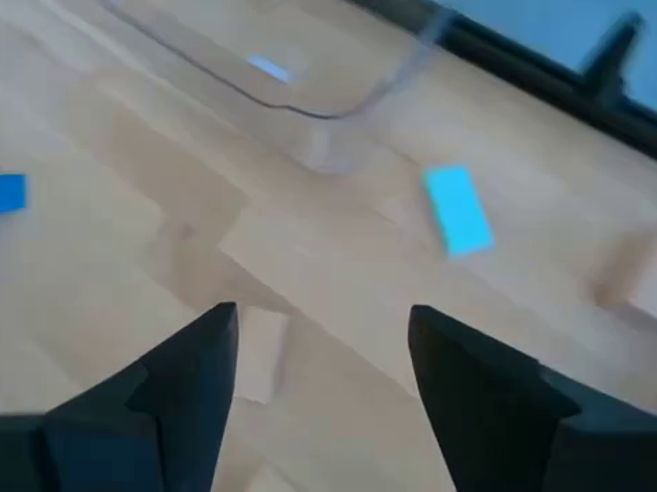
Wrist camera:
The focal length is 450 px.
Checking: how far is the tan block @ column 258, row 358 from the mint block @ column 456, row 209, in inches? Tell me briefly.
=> 7.1 inches or so.
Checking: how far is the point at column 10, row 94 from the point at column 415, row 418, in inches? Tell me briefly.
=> 17.3 inches or so.
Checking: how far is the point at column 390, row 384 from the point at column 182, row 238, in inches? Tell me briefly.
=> 7.5 inches or so.
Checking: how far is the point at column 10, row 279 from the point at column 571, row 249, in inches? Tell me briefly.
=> 17.2 inches or so.
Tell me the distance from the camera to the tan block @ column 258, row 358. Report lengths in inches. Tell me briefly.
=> 12.3 inches.
